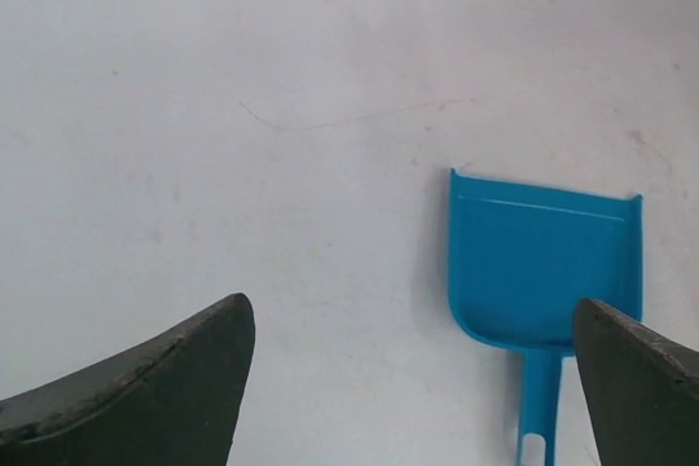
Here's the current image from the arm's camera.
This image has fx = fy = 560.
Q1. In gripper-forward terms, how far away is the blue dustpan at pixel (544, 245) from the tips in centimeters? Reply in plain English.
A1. The forward offset of the blue dustpan at pixel (544, 245) from the gripper's fingertips along the gripper's pointing direction is 14.6 cm.

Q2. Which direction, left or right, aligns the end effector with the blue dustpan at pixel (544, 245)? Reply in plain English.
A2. Relative to the gripper, the blue dustpan at pixel (544, 245) is on the right.

